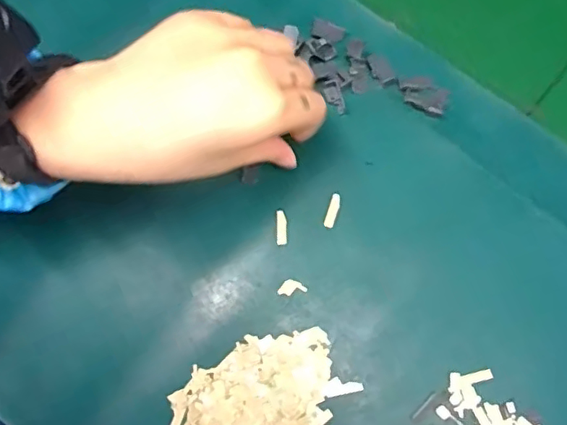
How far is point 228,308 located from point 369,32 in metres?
0.207

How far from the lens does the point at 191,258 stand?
14.19 inches

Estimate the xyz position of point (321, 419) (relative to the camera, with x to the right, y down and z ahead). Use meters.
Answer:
(0.023, 0.123, 0.331)

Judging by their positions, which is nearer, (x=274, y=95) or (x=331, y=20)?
(x=274, y=95)

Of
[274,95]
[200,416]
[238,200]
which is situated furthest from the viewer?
[238,200]

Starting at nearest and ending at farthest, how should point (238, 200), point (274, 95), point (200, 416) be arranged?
1. point (274, 95)
2. point (200, 416)
3. point (238, 200)

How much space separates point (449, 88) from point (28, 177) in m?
0.261

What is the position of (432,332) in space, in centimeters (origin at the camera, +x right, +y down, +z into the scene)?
(9.1, 7.4, 34.3)

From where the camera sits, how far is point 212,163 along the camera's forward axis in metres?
0.288

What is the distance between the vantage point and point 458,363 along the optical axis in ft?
1.107

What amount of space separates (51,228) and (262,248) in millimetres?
141

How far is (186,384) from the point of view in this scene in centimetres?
33.9

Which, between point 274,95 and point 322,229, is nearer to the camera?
point 274,95

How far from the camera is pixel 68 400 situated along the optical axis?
34.3cm

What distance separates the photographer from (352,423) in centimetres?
33.2

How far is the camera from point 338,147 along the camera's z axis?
0.374m

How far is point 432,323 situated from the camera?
1.130ft

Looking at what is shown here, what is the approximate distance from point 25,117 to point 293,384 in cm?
20.7

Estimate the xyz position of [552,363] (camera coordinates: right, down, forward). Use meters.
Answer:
(0.160, 0.090, 0.334)

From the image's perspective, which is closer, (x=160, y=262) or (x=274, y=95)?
(x=274, y=95)

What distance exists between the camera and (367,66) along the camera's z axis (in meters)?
0.377

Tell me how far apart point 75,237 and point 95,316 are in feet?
0.178

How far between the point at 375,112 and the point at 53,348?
25.7 cm
